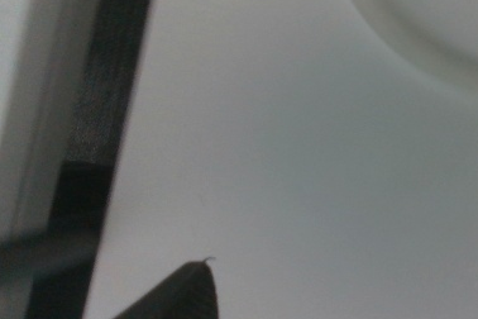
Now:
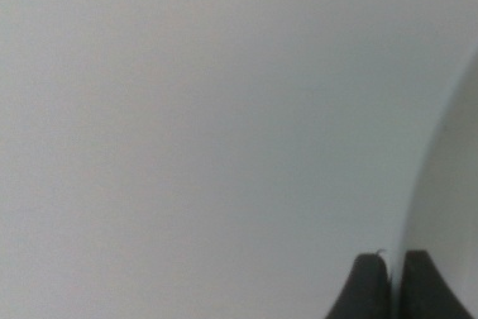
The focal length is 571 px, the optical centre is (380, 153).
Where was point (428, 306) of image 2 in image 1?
on the gripper
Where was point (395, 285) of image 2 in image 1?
on the gripper
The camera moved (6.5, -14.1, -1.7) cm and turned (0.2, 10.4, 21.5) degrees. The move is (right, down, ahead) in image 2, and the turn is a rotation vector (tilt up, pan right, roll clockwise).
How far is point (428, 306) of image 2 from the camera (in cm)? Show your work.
Same point in image 1: it moves with the camera, so can't triangulate
Depth ≈ 9.2 cm
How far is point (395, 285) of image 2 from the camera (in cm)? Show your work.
Same point in image 1: it moves with the camera, so can't triangulate
Depth ≈ 13.2 cm
